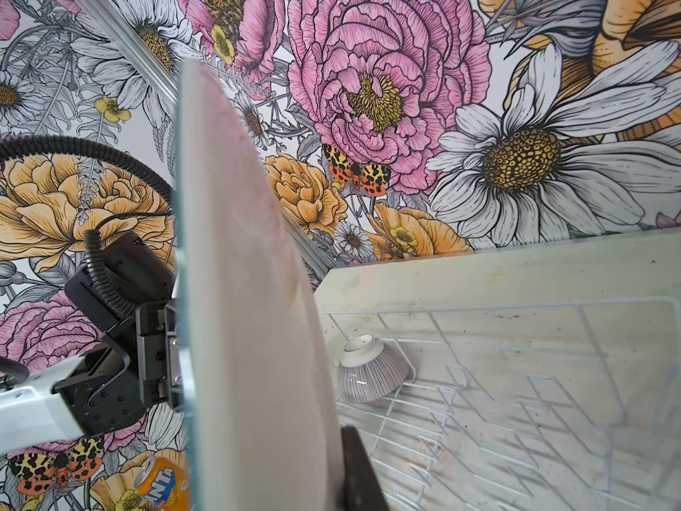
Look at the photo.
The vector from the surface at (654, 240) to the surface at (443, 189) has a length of 266 millimeters.
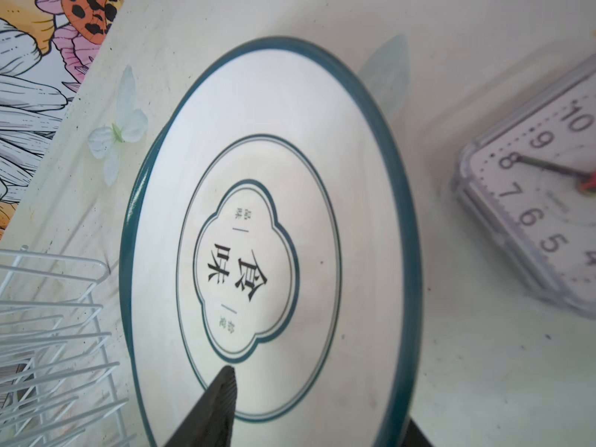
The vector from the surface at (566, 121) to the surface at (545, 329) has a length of 69 millimeters.
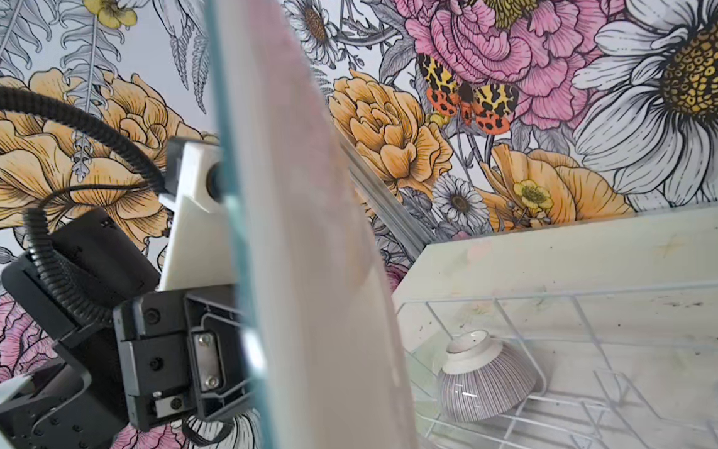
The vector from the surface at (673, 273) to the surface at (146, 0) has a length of 878 millimeters.
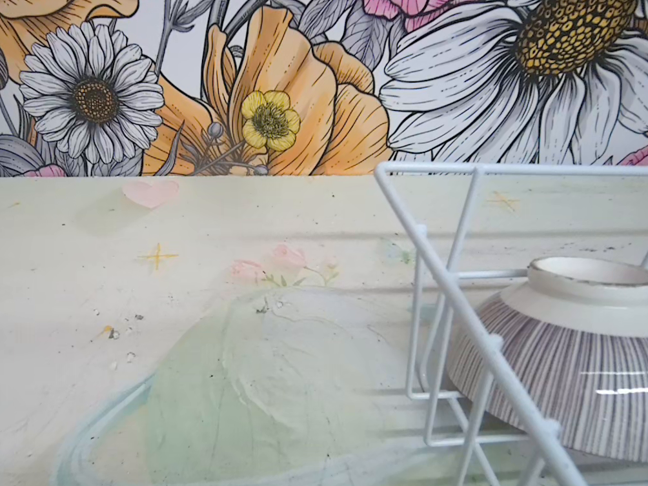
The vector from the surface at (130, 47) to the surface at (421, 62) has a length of 269 millimeters.
